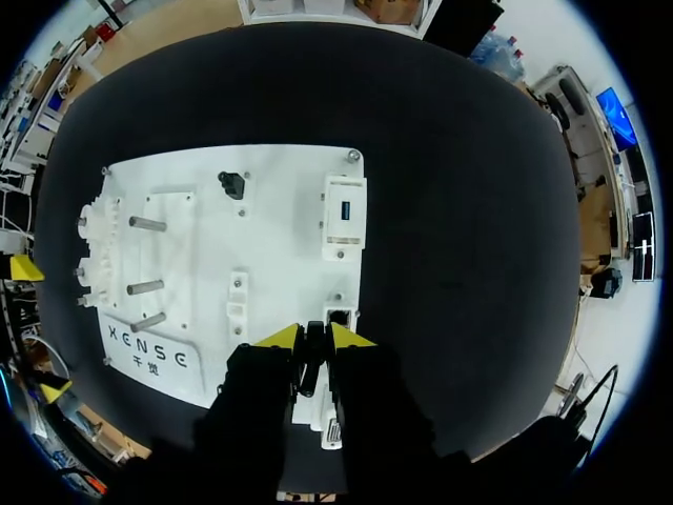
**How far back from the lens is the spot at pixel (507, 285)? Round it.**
~18 cm

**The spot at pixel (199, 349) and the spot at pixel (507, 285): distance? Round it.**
~32 cm

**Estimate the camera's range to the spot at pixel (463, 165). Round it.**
~18 cm

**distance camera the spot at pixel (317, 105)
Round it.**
~18 cm

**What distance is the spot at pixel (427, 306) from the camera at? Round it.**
~18 cm

